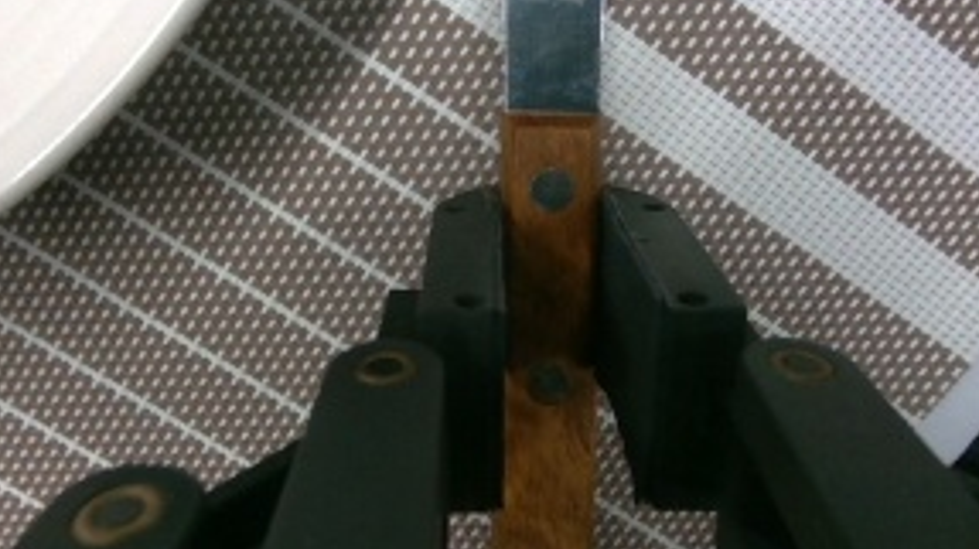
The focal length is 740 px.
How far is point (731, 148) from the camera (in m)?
0.114
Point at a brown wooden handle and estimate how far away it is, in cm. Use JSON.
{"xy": [550, 141], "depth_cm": 9.4}
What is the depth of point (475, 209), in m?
0.091
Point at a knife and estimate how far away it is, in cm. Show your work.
Position in the image: (561, 547)
Opposite edges: (504, 196), (596, 197)
Span in pixels = sqrt((596 - 504)^2 + (197 - 196)^2) = 92 px
Physical span ≈ 1.1 cm
Depth = focal length * physical span / span in pixels = 740 * 1.1 / 92 = 8.8 cm
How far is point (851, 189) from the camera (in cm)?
11.6
